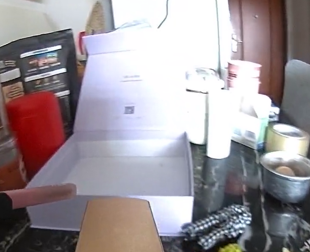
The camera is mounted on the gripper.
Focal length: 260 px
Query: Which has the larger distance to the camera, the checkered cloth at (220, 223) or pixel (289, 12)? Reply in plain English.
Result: Between the checkered cloth at (220, 223) and pixel (289, 12), the more distant from the lens is pixel (289, 12).
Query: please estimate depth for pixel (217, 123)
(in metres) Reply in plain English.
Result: Along the camera's viewing axis, pixel (217, 123) is 0.489 m out.
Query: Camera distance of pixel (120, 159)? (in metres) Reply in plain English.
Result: The distance between the lens and pixel (120, 159) is 0.499 m.
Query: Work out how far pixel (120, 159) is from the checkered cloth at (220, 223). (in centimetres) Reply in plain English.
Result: The segment joining pixel (120, 159) and the checkered cloth at (220, 223) has a length of 25.9 cm.
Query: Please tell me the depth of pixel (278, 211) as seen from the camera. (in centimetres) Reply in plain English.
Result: Pixel (278, 211) appears at a camera distance of 34.0 cm.
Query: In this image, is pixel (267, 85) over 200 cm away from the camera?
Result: yes
